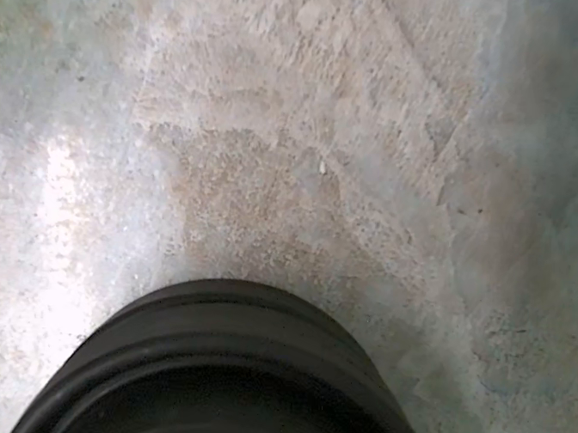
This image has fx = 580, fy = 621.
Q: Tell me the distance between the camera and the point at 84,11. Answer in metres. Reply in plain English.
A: The depth is 0.136 meters.
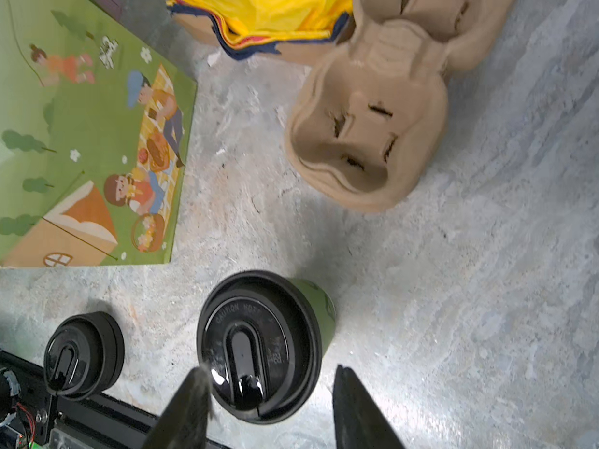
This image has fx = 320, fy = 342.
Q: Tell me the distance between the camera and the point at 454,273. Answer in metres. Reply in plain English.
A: The depth is 0.286 meters.
